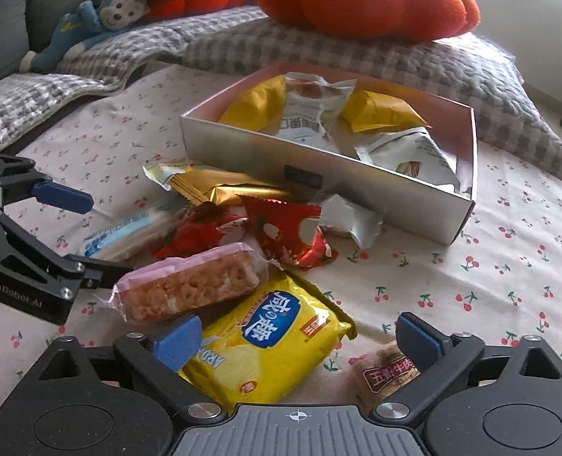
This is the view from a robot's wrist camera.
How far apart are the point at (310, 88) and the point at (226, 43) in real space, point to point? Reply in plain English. The point at (310, 88) and the point at (226, 43) are 271 millimetres apart.
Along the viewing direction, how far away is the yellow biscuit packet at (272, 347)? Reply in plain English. The scene depth at the yellow biscuit packet at (272, 347) is 141 millimetres.
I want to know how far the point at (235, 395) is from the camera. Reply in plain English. The distance between the lens and the point at (235, 395) is 130 millimetres.
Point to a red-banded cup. I don't see the red-banded cup anywhere in the frame.
